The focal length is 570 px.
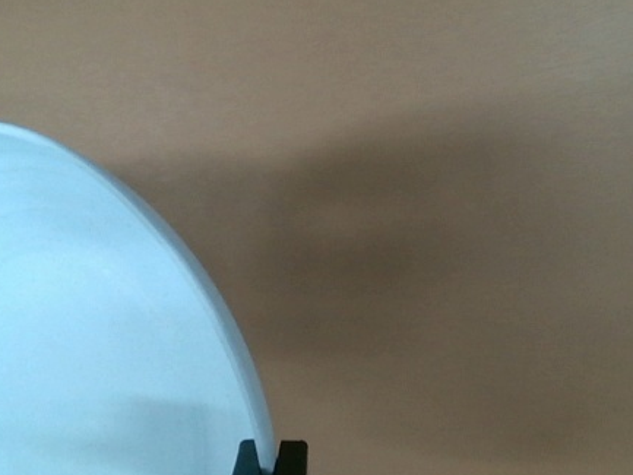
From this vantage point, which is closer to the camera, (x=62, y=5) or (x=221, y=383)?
(x=221, y=383)

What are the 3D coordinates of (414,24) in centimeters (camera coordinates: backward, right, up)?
(-29.3, 5.0, 10.8)

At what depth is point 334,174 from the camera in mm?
322

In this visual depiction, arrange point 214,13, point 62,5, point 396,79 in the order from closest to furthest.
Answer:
point 396,79 → point 214,13 → point 62,5

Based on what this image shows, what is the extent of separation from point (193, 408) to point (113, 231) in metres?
0.059

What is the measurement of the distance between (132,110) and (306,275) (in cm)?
14.7

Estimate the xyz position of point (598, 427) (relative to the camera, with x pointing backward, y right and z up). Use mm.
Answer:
(-308, 156, -105)

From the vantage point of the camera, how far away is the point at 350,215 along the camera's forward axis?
32.3cm

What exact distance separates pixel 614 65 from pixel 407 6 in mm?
104

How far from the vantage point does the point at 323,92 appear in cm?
31.4

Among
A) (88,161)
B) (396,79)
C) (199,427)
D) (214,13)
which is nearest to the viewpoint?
(88,161)

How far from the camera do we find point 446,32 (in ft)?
0.950

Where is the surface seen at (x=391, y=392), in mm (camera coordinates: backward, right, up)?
(-340, 45, -94)

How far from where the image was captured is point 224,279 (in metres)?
0.355

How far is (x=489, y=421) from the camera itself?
1.068 feet

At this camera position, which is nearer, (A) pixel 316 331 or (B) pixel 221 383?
(B) pixel 221 383

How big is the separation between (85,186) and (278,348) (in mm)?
215

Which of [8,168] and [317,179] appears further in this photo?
[317,179]

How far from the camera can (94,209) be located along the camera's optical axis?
6.48 inches

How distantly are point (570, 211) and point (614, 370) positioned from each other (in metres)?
0.090

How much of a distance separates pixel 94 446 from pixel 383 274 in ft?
0.607

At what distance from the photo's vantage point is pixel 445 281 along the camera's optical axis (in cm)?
31.6

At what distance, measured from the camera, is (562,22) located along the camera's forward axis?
0.898 feet
